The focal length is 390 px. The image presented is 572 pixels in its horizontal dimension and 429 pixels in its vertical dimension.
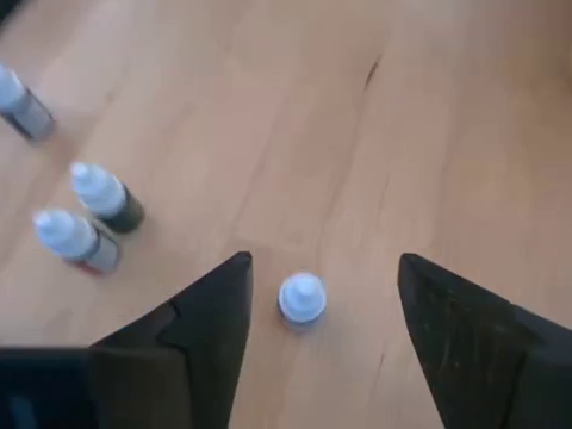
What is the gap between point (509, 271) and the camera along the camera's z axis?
17.6 centimetres

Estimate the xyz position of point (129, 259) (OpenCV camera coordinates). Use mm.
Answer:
(-70, 20, 175)

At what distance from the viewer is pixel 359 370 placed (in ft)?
0.516

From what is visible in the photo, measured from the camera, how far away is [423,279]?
0.292ft

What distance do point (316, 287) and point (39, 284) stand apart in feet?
0.405

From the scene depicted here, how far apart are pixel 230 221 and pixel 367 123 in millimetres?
91

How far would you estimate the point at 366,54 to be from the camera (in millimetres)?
229

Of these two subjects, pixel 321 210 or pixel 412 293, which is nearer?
pixel 412 293

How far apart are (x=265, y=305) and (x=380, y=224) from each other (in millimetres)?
66

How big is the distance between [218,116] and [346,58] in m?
0.083

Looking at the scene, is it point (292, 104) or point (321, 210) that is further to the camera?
point (292, 104)

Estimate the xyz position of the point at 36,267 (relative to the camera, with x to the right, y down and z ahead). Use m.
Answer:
(-0.111, 0.024, 0.172)

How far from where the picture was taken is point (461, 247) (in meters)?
0.181

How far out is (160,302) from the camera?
0.548 feet

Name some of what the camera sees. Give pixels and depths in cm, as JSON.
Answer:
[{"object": "white-capped food coloring bottle", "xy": [302, 296], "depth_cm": 12.9}]

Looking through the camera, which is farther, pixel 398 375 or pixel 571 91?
pixel 571 91

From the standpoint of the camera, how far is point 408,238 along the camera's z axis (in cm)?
18.2

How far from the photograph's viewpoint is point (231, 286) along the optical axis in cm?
8.6
